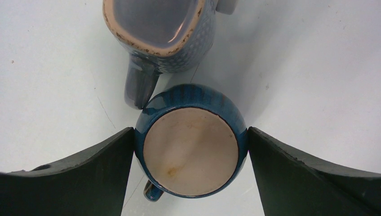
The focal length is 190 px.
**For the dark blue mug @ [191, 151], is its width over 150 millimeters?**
No

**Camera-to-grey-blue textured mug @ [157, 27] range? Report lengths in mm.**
85 millimeters

